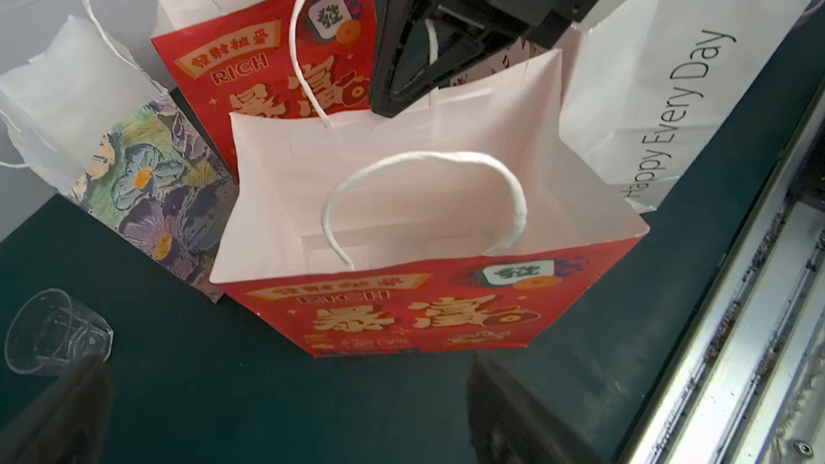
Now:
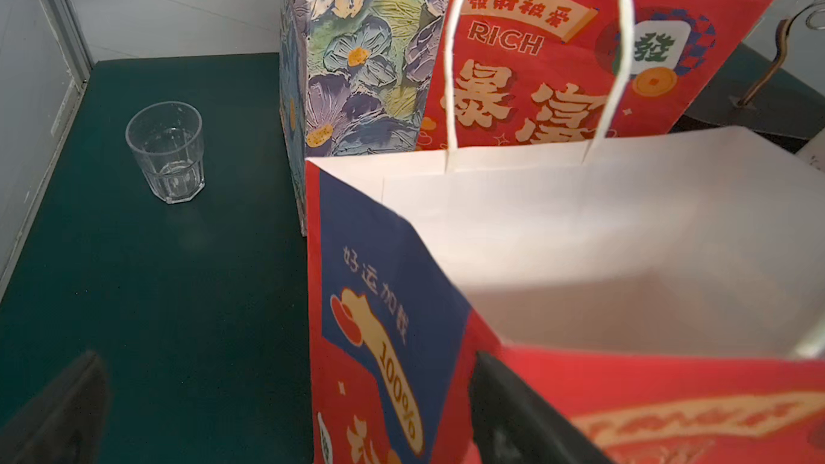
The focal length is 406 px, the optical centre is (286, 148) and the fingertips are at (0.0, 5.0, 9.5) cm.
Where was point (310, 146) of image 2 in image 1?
[162, 259]
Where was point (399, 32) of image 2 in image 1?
[158, 141]
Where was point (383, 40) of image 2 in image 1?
[152, 153]
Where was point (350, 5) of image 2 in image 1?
[104, 161]
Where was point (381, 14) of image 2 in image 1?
[134, 142]
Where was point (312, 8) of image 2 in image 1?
[74, 194]
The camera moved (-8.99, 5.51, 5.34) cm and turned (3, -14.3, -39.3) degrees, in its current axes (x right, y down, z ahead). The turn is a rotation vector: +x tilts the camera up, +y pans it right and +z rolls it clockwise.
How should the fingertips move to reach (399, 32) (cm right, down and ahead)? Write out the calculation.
Same point in image 1: (158, 141)
Lens distortion: small
With the camera's turn undone = (158, 141) rotated by (-3, 14.3, 39.3) degrees = (281, 117)
Parallax in x = 281 − 399 = -118 px
Pixels from centre = 281 − 286 = -5 px
Depth = (focal length × move right − pixels from centre × move ahead) / parallax = (406 × (-8.99) − (-5) × 5.34) / (-118) = (-3649.94 − (-26.7)) / (-118) = -3623.24 / (-118) = 30.7 cm
Right of the camera ≈ 8.6 cm
Down from the camera ≈ -8.2 cm
Offset = (right, down, depth) − fingertips = (8.6, -8.2, 30.7) − (0.0, 5.0, 9.5) = (8.6, -13.2, 21.2) cm
Between the fingers? no
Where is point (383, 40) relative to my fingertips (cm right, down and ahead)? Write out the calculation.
Same point in image 1: (152, 153)
Lens distortion: small
With the camera's turn undone = (152, 153) rotated by (-3, 14.3, 39.3) degrees = (269, 123)
Parallax in x = 269 − 383 = -114 px
Pixels from centre = 269 − 286 = -17 px
Depth = (focal length × move right − pixels from centre × move ahead) / parallax = (406 × (-8.99) − (-17) × 5.34) / (-114) = (-3649.94 − (-90.78)) / (-114) = -3559.16 / (-114) = 31.2 cm
Right of the camera ≈ 7.4 cm
Down from the camera ≈ -7.8 cm
Offset = (right, down, depth) − fingertips = (7.4, -7.8, 31.2) − (0.0, 5.0, 9.5) = (7.4, -12.8, 21.7) cm
Between the fingers? no
